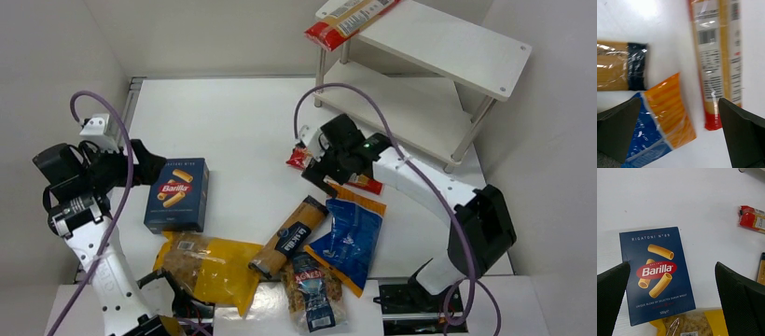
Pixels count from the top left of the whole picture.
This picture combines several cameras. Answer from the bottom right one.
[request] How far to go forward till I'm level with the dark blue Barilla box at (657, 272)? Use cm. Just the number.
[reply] 7.5
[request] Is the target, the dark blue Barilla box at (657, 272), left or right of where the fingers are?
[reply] left
